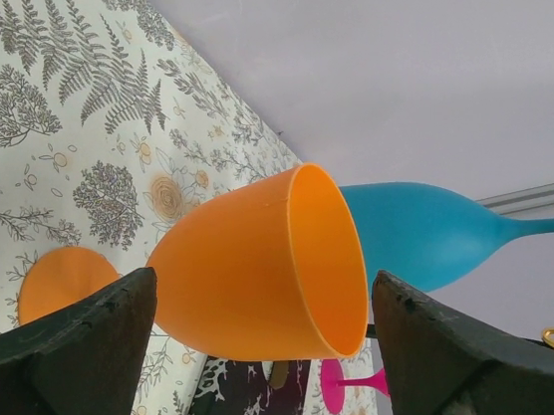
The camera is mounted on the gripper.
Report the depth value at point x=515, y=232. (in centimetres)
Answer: about 26.6 centimetres
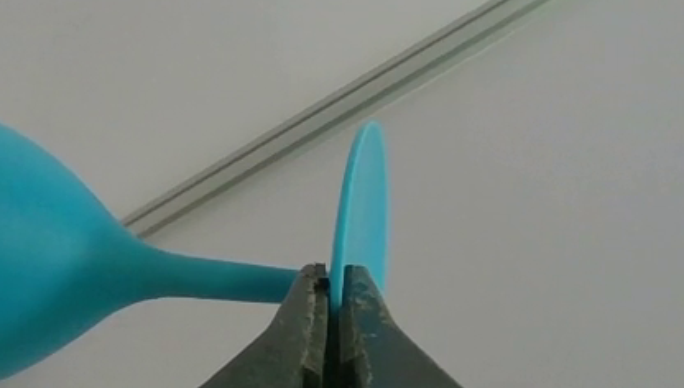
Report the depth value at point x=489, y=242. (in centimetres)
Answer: about 59.5 centimetres
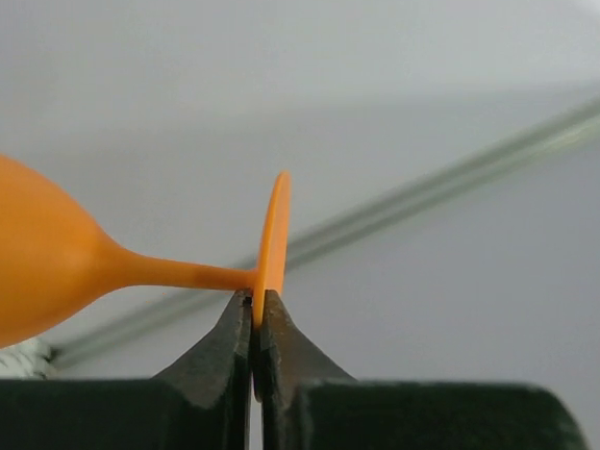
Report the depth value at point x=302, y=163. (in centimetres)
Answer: about 54.4 centimetres
